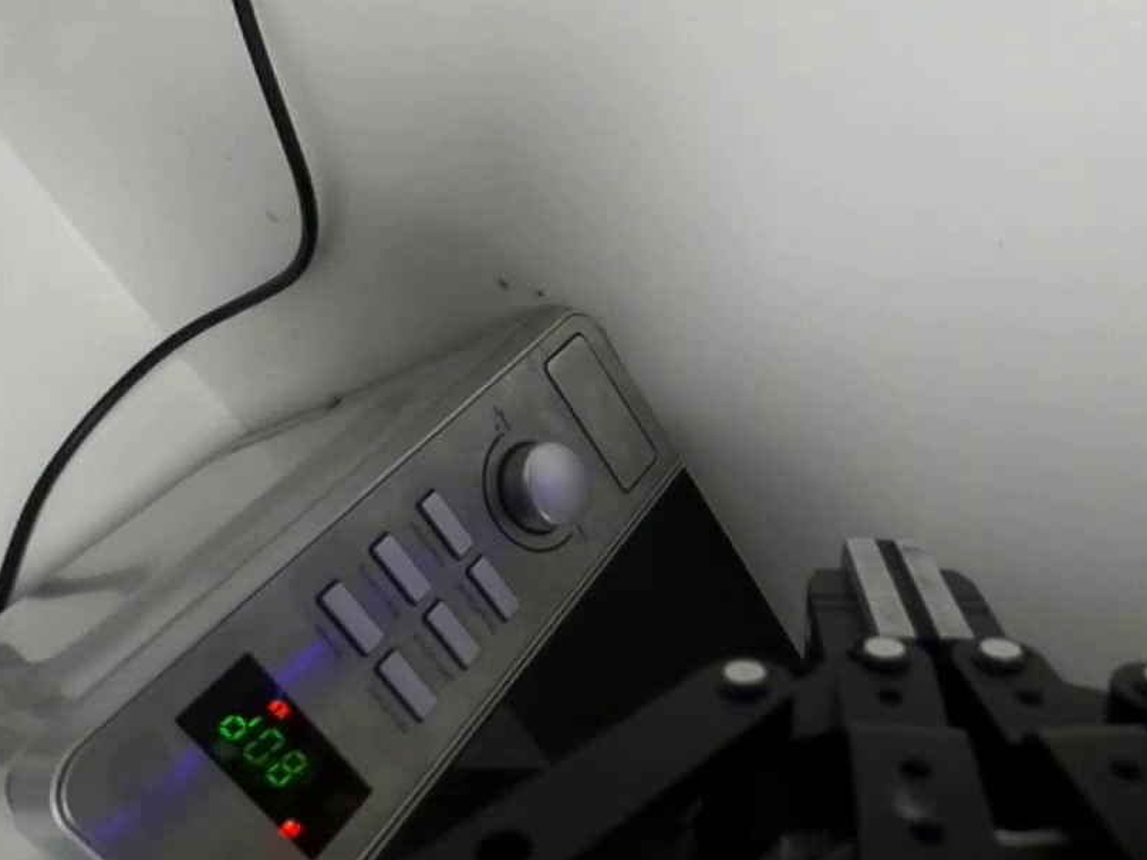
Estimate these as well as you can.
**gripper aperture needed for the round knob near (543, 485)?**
About 3.2 cm.

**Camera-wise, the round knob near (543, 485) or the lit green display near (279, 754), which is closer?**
The lit green display.

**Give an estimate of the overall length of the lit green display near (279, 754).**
About 5.2 cm.

